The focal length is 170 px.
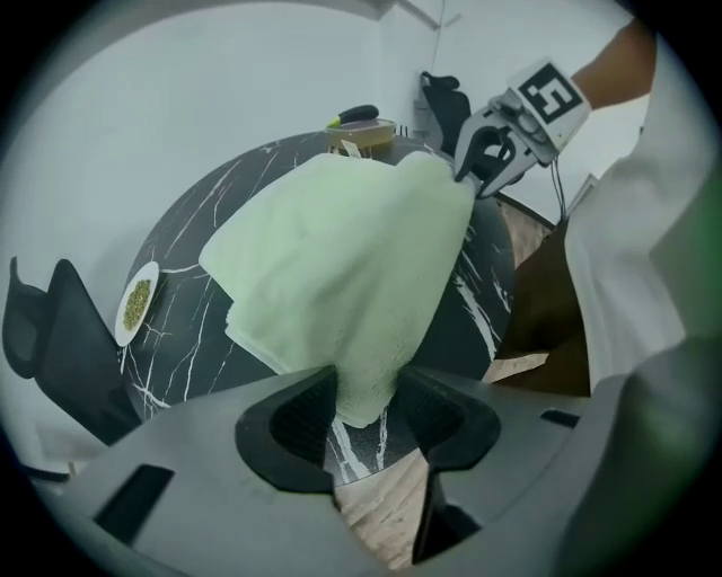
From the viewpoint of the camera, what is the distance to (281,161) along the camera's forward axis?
0.32m

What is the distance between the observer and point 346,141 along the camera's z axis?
0.30 meters

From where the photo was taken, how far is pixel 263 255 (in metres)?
0.17

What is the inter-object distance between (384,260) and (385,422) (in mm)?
118

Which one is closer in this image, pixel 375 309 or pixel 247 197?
pixel 375 309

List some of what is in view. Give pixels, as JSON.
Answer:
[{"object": "towel", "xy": [339, 259]}]

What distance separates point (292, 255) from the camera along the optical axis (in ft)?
0.44

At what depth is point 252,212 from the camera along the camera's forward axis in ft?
0.68

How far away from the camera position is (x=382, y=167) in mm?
251

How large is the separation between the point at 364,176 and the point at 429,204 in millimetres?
122

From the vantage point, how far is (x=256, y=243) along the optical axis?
0.588 feet

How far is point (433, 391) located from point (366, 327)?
58 millimetres

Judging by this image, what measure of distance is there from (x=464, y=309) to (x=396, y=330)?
75 mm

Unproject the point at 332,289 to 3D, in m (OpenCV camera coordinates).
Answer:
(-0.022, 0.001, 0.116)

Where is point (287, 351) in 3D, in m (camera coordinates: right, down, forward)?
(-0.052, 0.043, 0.105)

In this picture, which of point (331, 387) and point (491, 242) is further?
point (491, 242)

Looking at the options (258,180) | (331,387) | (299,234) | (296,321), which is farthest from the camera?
(258,180)

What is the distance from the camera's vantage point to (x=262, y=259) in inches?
6.34
